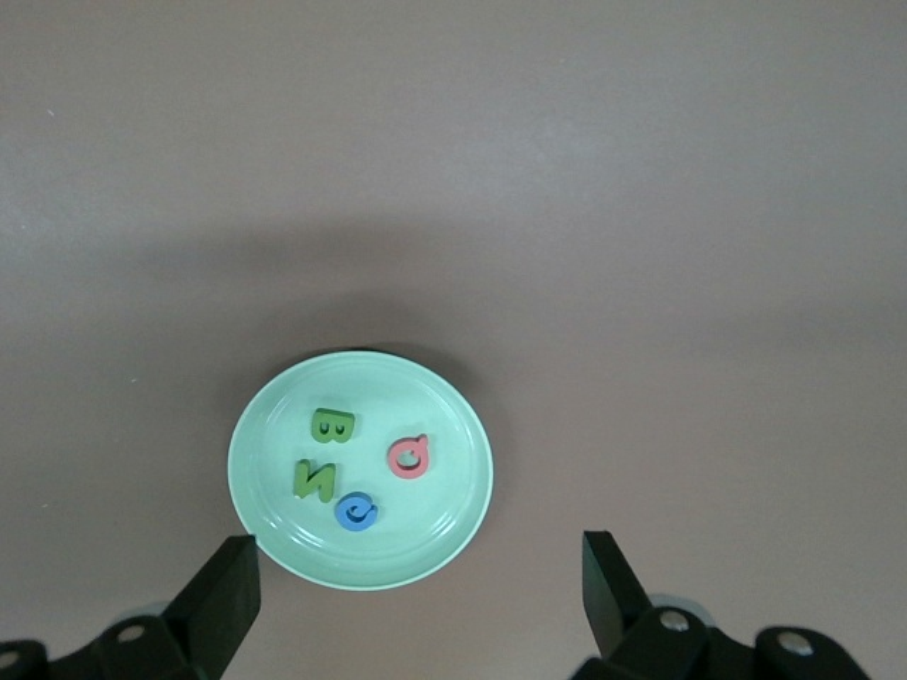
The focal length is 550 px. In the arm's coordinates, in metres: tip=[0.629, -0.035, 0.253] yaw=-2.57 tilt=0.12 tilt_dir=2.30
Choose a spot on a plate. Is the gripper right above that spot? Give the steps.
Plate: pixel (277, 497)
Spot straight below the gripper: (431, 342)
Error right in the picture ~ -0.124 m
Error up in the picture ~ -0.121 m
Picture right, in the arm's axes = (cos(yaw), sin(yaw)) = (cos(-2.57), sin(-2.57)) = (-0.841, -0.541)
Picture up, in the arm's axes = (-sin(yaw), cos(yaw)) = (0.541, -0.841)
Move = error right * picture right + error up * picture up = -0.124 * (-0.841, -0.541) + (-0.121) * (0.541, -0.841) = (0.039, 0.169) m
Goal = tip + move = (0.629, -0.035) + (0.039, 0.169) = (0.668, 0.134) m
Distance to move = sqrt(0.039**2 + 0.169**2) = 0.173 m
Lined up (within 0.02 m)? 0.173 >= 0.02, so no
